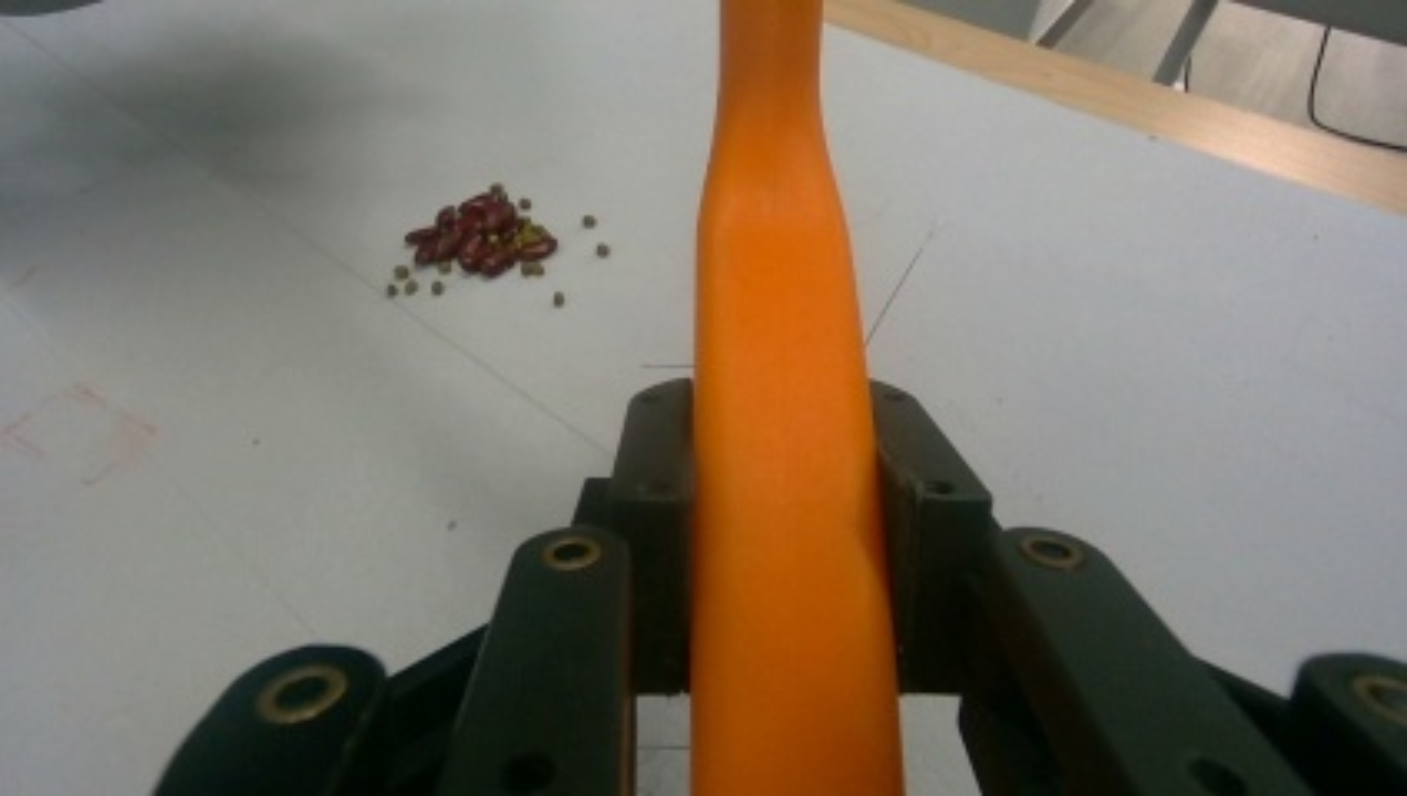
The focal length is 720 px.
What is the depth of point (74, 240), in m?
0.29
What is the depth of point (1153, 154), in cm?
33.4
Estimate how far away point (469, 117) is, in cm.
34.9
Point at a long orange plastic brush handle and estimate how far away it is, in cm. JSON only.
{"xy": [794, 688], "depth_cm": 7.4}
